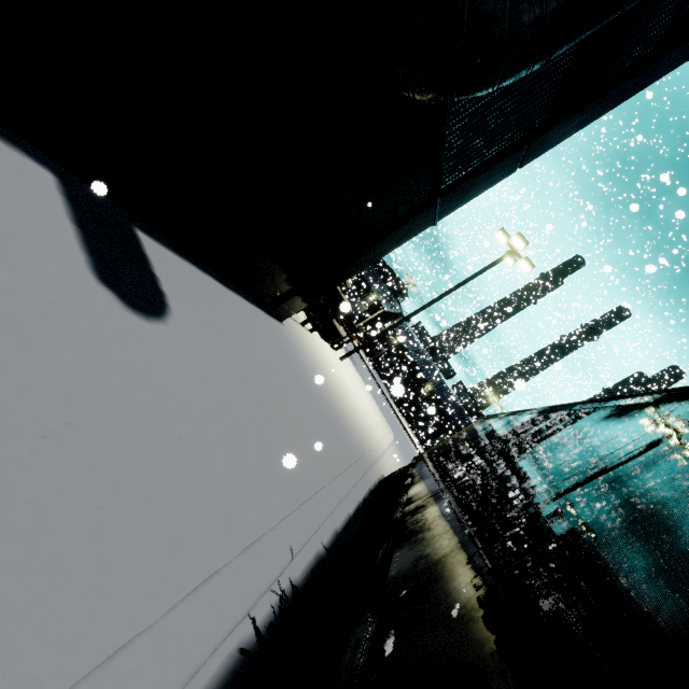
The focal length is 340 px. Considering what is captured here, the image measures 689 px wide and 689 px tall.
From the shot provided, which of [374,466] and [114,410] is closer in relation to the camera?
[114,410]

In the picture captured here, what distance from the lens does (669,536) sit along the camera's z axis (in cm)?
126

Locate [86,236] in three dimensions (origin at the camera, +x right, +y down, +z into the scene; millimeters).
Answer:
(-2535, -1064, 3387)

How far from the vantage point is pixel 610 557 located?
1.33m

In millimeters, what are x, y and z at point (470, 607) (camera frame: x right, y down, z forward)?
(564, 1173, 1535)

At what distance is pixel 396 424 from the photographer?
1187 inches

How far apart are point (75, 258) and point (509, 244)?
1721 cm

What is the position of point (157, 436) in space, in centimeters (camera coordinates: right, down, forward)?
(-148, 73, 272)

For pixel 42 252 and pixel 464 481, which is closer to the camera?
pixel 42 252

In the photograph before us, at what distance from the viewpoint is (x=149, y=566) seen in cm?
206

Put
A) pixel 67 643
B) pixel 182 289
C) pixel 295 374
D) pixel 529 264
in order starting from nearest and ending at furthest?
pixel 67 643 → pixel 182 289 → pixel 295 374 → pixel 529 264

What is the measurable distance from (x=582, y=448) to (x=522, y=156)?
8.31 m

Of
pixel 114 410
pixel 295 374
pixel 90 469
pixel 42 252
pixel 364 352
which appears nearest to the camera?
pixel 90 469

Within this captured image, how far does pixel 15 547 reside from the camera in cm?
154

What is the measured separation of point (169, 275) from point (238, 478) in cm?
289

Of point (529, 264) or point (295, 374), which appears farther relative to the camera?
point (529, 264)

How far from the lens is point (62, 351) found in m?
2.37

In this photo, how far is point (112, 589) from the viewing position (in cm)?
181

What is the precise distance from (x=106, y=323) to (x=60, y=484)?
1514 millimetres

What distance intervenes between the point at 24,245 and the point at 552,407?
22.1 feet

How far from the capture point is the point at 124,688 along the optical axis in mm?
1580

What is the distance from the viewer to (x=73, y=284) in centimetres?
285

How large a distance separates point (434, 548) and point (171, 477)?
2.02 meters
